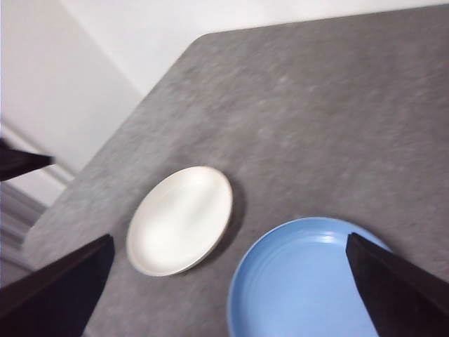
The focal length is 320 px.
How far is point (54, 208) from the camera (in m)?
0.758
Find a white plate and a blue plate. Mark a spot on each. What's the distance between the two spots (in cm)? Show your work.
White plate: pixel (181, 220), depth ≈ 53.9 cm
Blue plate: pixel (302, 280), depth ≈ 37.8 cm
Difference in the image plane ≈ 17.6 cm
Depth difference = 53.9 − 37.8 = 16.1 cm
Distance = √(difference in the image plane² + depth difference²) = √(17.6² + 16.1²) = 23.9 cm
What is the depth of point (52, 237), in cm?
68.8
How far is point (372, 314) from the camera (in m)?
0.105
